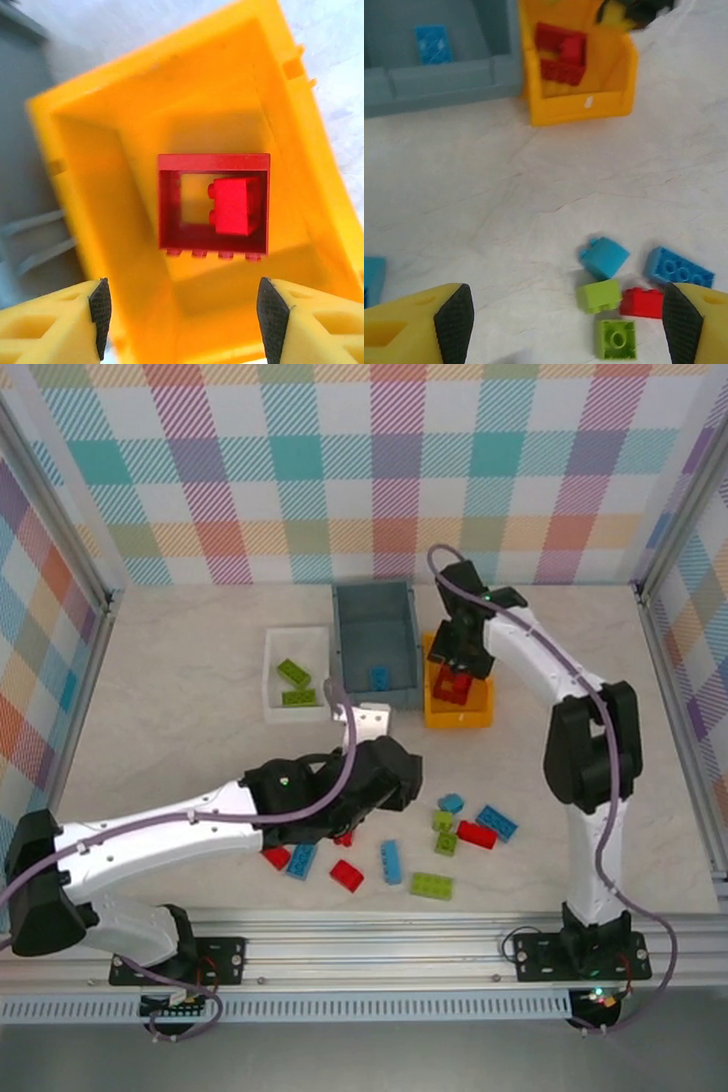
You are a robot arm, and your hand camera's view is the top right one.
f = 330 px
The blue brick located at 605,255 is located 21.6 centimeters from the end effector's fingertips.
